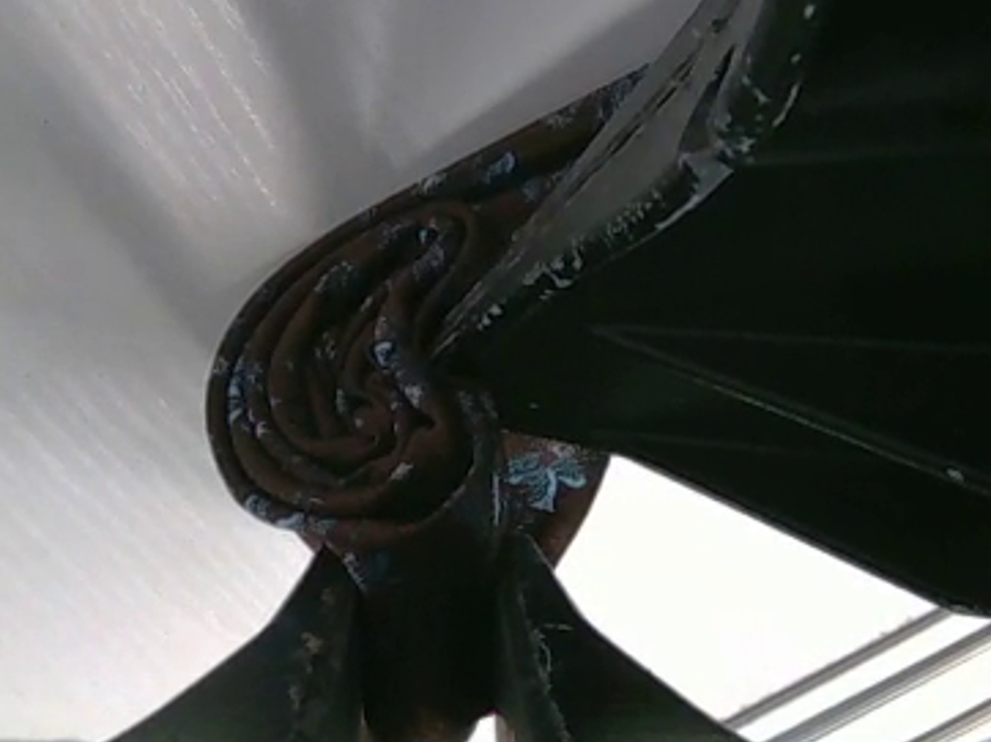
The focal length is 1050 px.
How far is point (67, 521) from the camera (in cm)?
17.1
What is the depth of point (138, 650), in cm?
18.9
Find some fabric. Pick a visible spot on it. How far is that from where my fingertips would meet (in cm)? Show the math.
Where the fingertips would meet: at (418, 555), depth ≈ 14.9 cm
Fabric: at (354, 442), depth ≈ 13.3 cm
Forward = object depth − fingertip depth = 13.3 − 14.9 = -1.6 cm
Right of the fingertips ≈ -0.8 cm
Down from the fingertips ≈ -1.6 cm
Straight-line distance = √(forward² + right² + down²) = √((-1.6)² + (-0.8)² + (-1.6)²) = 2.4 cm
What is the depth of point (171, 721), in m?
0.080
